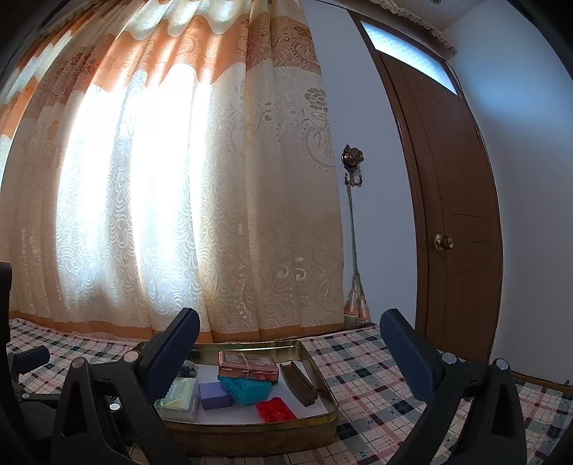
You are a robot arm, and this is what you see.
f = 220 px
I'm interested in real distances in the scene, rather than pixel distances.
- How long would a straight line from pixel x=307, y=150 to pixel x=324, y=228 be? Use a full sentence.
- Pixel x=307, y=150 and pixel x=324, y=228 sit about 182 mm from each other.
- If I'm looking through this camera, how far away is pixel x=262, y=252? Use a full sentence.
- In this image, the depth of pixel x=262, y=252 is roughly 457 mm.
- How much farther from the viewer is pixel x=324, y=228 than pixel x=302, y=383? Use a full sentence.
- The depth of pixel x=324, y=228 exceeds that of pixel x=302, y=383 by 234 mm.
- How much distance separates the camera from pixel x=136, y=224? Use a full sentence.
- In this image, the depth of pixel x=136, y=224 is roughly 396 mm.
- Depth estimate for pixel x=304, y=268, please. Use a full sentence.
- Seen from the camera, pixel x=304, y=268 lies at a depth of 483 mm.
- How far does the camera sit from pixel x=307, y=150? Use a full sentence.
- The scene depth at pixel x=307, y=150 is 468 mm.
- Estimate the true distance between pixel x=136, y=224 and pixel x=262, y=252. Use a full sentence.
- The real-world distance between pixel x=136, y=224 and pixel x=262, y=252 is approximately 292 mm.
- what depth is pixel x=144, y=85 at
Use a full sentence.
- The picture puts pixel x=144, y=85 at a depth of 381 mm.
